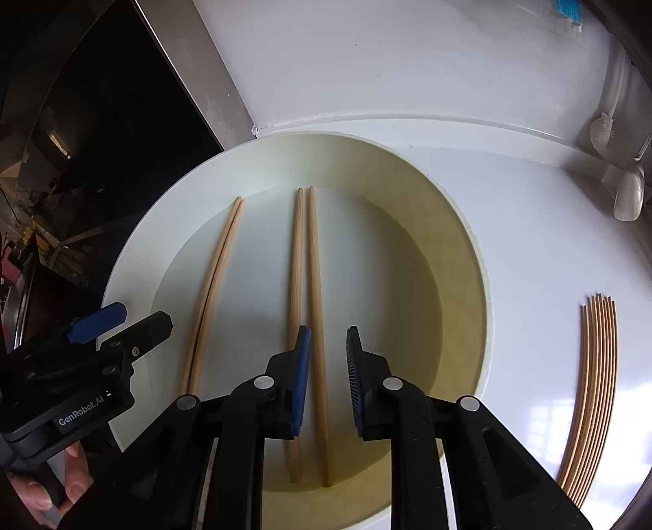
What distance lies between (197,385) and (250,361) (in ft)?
0.172

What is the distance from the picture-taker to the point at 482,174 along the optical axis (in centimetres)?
22.5

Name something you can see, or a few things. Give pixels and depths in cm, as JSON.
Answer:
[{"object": "round cream plate", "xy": [135, 253], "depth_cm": 18.9}]

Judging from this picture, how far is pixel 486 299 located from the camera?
9.7cm

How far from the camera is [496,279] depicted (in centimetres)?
17.6

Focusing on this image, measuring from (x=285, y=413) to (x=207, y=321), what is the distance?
142 millimetres

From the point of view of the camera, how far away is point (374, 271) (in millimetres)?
177

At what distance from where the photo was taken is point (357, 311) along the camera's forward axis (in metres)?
0.167

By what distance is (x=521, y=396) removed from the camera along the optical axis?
0.434ft

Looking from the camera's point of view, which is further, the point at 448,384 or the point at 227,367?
the point at 227,367

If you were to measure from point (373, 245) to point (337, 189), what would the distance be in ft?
0.211

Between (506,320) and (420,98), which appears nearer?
(506,320)

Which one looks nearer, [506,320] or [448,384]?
[448,384]

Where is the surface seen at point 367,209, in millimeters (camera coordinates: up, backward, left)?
(55, -199, -34)

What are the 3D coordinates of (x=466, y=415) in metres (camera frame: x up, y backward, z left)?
(-0.043, -0.060, -0.043)

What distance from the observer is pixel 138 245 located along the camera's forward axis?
0.190 metres

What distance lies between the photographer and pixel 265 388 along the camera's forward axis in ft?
0.245

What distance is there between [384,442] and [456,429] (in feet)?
0.277
